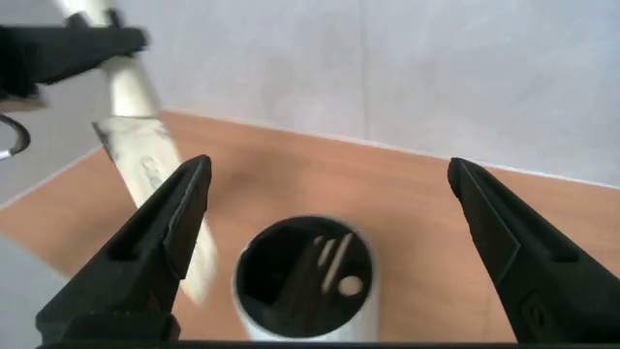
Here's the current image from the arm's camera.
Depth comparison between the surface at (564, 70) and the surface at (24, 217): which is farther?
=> the surface at (24, 217)
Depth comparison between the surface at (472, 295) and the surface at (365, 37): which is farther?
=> the surface at (365, 37)
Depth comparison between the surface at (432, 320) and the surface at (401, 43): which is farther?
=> the surface at (401, 43)
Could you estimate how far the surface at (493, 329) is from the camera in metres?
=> 0.451 m
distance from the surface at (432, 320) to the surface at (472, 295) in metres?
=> 0.081 m
